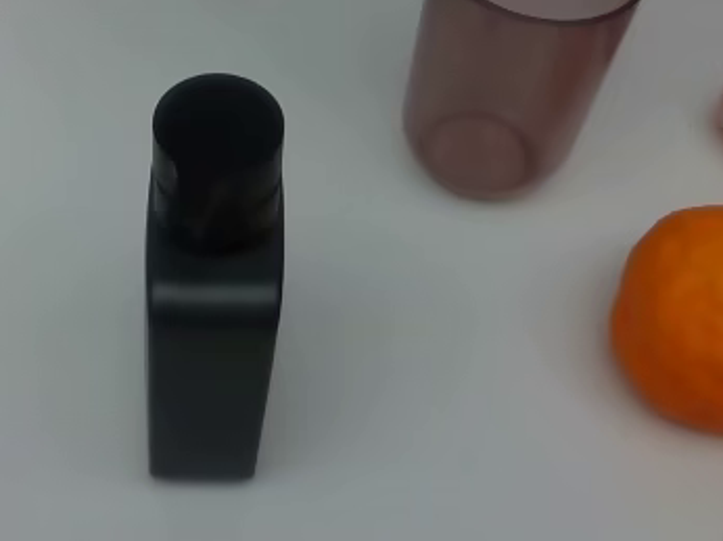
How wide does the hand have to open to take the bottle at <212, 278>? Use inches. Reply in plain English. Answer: To fit around the bottle at <212, 278>, the fingers should spread 1.3 in.
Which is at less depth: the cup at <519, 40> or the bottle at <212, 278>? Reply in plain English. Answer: Between the bottle at <212, 278> and the cup at <519, 40>, the nearer to the camera turns out to be the bottle.
